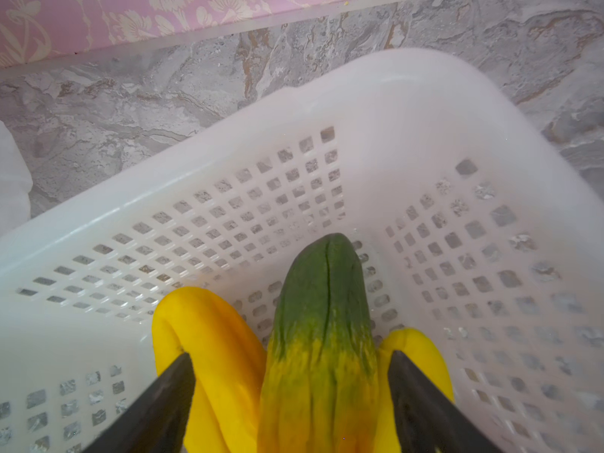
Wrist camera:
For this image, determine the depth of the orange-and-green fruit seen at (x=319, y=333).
11.2 cm.
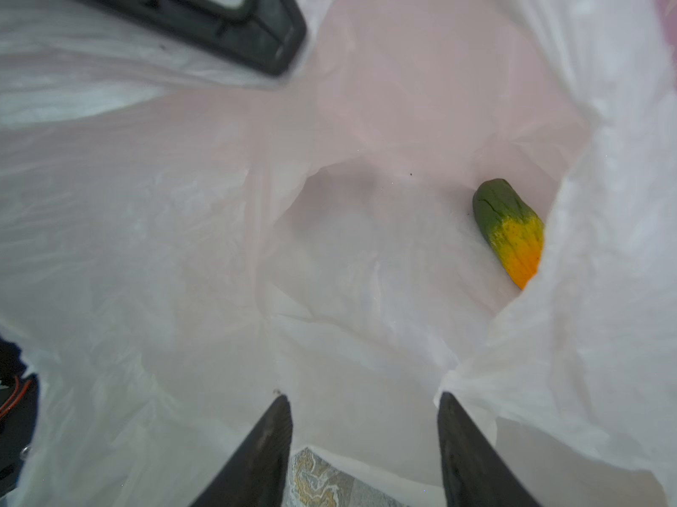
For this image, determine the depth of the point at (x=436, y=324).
25.9 cm.
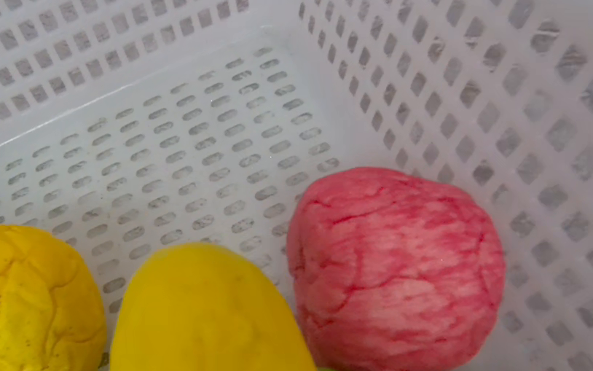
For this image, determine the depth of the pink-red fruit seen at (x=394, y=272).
14.5 cm.
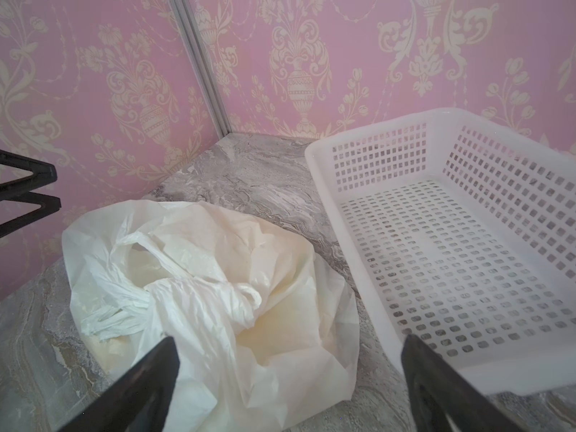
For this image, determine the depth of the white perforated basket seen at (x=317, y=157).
39.8 cm.
